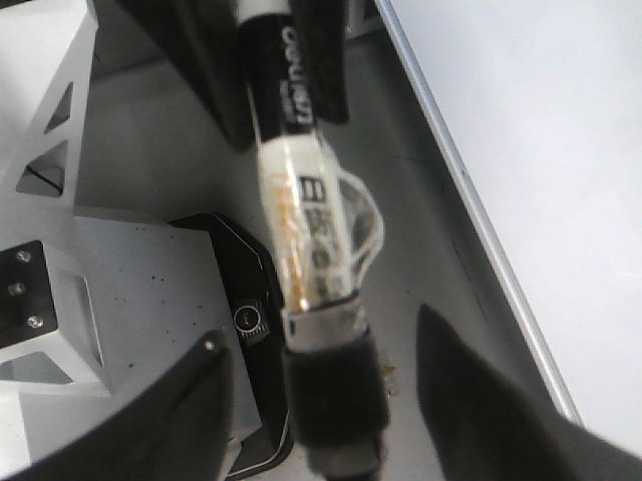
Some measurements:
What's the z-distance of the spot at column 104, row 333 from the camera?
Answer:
0.562 m
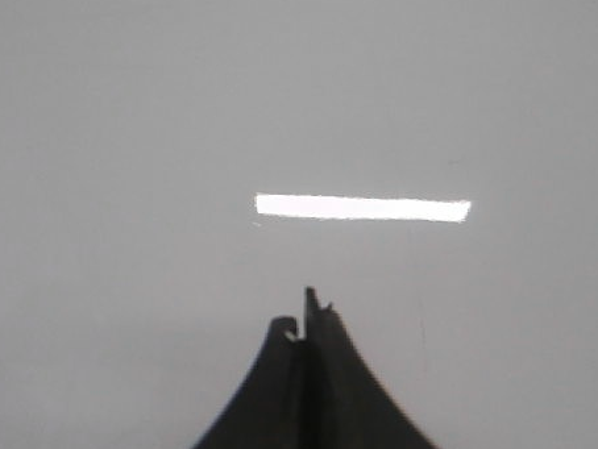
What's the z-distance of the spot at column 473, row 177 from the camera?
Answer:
0.369 m
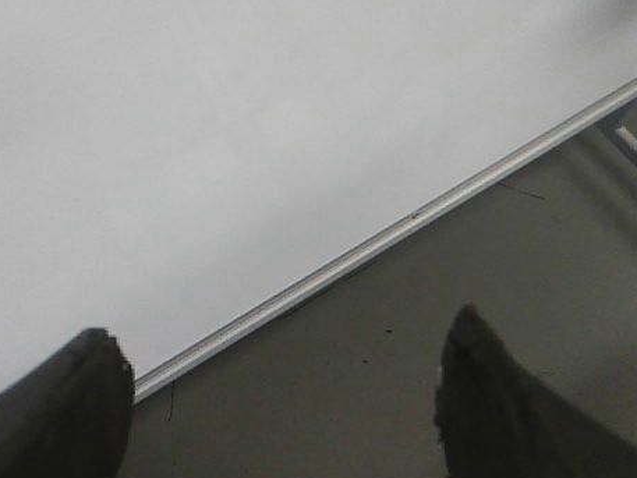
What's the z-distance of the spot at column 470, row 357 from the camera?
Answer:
0.104 m
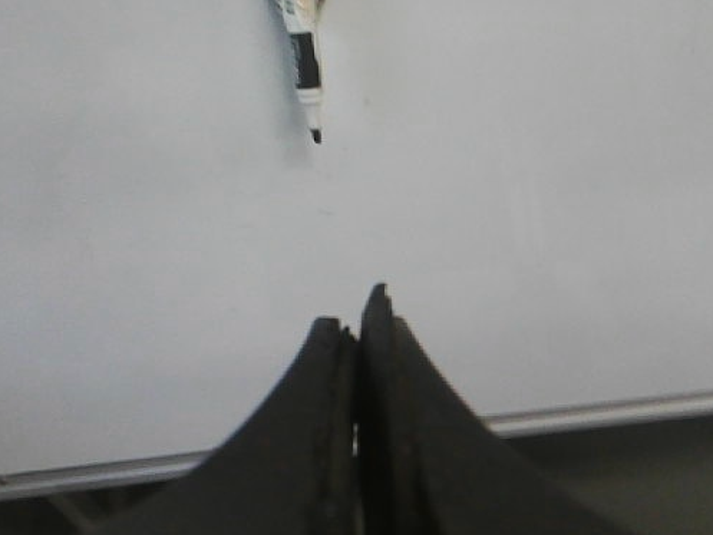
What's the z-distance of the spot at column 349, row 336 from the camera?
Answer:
0.124 m
